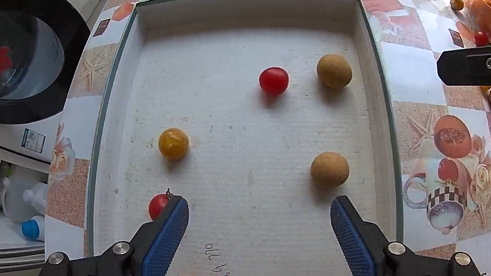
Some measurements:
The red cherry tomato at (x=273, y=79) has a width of 2 cm.
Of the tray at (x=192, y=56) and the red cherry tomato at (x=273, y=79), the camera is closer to the red cherry tomato.
